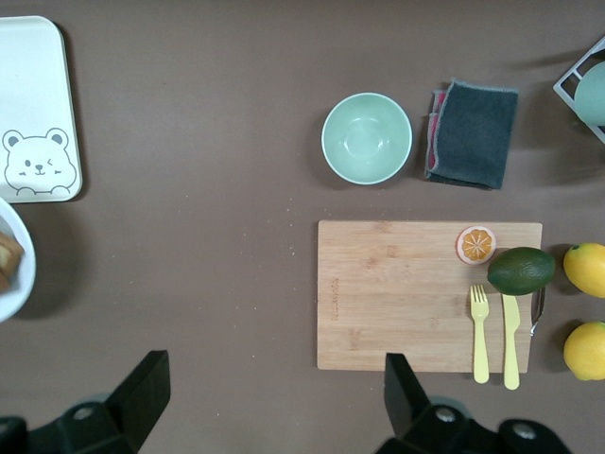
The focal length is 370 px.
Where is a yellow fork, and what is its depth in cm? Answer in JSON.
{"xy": [481, 331], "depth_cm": 55.6}
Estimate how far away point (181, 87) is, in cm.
54.3
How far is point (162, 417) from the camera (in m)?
0.624
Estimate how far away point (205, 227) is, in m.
0.572
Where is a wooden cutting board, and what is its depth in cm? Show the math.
Location: (416, 294)
Edge pixels: (428, 371), (429, 221)
Size in pixels = √((429 − 428)² + (371 − 221)²) = 150 px
Real size ≈ 23.8 cm
Depth = focal length × real size / size in pixels = 370 × 23.8 / 150 = 58.7 cm
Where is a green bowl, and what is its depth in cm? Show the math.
Location: (368, 139)
Edge pixels: (321, 139), (412, 139)
Size in pixels = 412 − 321 = 91 px
Real size ≈ 12.2 cm
Depth = focal length × real size / size in pixels = 370 × 12.2 / 91 = 49.6 cm
